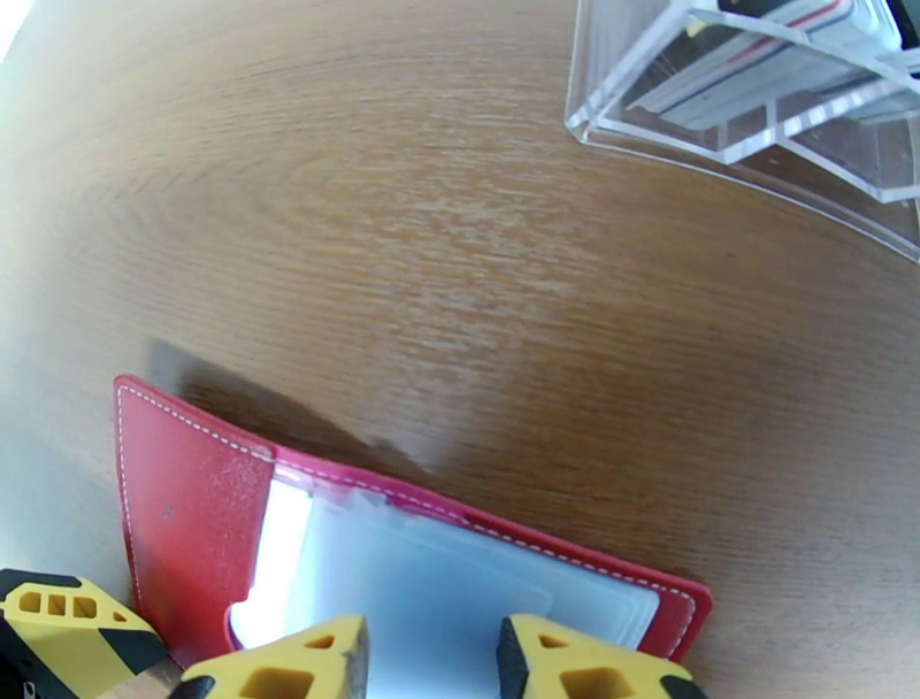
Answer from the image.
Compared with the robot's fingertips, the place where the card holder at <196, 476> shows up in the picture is higher.
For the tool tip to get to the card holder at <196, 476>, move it 2.5 inches to the left, 0.6 inches up and 0.9 inches forward.
